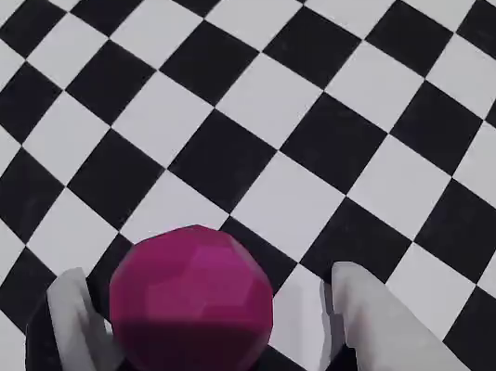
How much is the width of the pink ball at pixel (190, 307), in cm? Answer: I'd estimate 3.3 centimeters.
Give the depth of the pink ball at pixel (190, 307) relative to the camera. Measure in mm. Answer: The camera is 86 millimeters from the pink ball at pixel (190, 307).
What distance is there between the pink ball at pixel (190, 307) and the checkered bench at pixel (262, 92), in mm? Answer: About 65 millimeters.
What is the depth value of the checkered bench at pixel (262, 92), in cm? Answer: Close to 13.1 centimeters.
